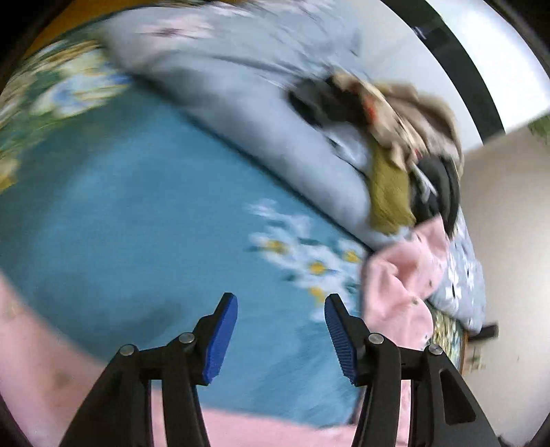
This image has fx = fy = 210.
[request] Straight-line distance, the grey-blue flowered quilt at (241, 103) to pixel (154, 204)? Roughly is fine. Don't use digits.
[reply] Sixteen centimetres
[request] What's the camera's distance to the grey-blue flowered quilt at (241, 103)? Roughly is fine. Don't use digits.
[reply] Twenty-two centimetres
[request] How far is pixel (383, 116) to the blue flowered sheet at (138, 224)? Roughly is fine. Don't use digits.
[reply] Thirty-eight centimetres
